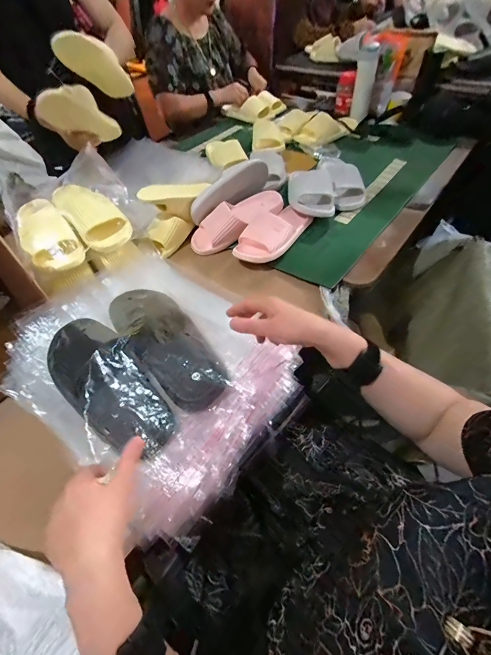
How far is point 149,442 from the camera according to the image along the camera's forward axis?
0.40 meters

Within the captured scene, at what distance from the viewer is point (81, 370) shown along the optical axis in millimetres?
443

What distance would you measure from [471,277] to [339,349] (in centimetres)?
57.2

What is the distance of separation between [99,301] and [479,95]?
1631 millimetres

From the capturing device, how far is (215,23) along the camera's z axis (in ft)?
4.56

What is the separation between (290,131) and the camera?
4.066ft

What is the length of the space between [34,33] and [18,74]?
0.13 metres

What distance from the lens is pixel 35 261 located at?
1.997ft

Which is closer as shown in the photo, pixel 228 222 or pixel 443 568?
pixel 443 568

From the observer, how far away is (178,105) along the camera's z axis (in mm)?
1332

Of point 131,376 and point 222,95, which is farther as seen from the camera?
point 222,95

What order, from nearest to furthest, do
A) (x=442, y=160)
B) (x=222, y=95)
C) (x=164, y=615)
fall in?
(x=164, y=615) < (x=442, y=160) < (x=222, y=95)

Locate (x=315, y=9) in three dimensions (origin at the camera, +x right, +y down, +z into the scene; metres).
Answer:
(0.408, -1.853, 1.760)

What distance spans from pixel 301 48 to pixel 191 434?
2.18 meters

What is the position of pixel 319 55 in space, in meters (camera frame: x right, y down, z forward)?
(0.382, -1.396, 1.554)

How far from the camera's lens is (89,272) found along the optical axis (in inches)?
27.00

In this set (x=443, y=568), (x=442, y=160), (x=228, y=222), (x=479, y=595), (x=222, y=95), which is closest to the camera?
(x=479, y=595)

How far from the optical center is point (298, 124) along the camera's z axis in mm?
1217

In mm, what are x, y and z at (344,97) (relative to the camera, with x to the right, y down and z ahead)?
(435, -1006, 1321)

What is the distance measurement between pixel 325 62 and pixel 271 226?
1455 millimetres

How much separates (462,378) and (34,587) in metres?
1.10

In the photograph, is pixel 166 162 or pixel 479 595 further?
pixel 166 162

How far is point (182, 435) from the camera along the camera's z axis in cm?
42.7
